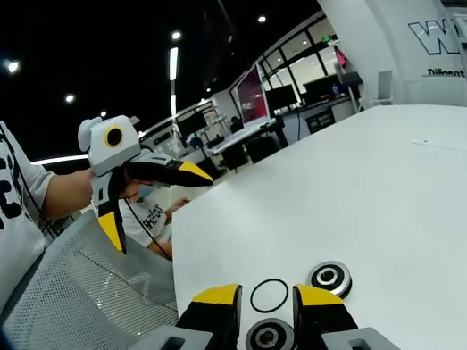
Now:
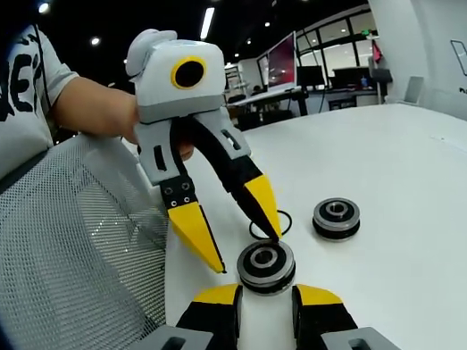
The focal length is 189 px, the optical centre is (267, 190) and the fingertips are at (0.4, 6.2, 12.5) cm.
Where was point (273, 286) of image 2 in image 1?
out of view
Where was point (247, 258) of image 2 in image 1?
[253, 338]
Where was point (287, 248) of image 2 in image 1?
[286, 327]
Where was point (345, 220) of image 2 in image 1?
[337, 285]
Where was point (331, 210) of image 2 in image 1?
[322, 279]
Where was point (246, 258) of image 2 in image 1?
[251, 339]
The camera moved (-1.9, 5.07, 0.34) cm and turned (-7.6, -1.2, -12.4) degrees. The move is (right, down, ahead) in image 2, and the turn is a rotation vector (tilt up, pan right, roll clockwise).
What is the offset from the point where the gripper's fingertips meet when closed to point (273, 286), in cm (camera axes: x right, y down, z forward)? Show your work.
Match in image 1: out of view, so can't triangulate
Depth ≈ 11.7 cm
Right of the camera ≈ 0.4 cm
Down from the camera ≈ 6.5 cm
Offset = (right, down, depth) − fingertips = (0.4, 6.5, 11.7) − (0.4, 6.2, 12.5) = (0.0, 0.3, -0.8) cm
Between the fingers? yes
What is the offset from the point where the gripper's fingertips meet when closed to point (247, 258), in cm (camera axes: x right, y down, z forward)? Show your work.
Match in image 1: (253, 338)
Lens distortion: too large to triangulate
Depth ≈ 13.3 cm
Right of the camera ≈ -1.4 cm
Down from the camera ≈ 5.0 cm
Offset = (right, down, depth) − fingertips = (-1.4, 5.0, 13.3) − (0.4, 6.2, 12.5) = (-1.8, -1.2, 0.8) cm
Between the fingers? maybe
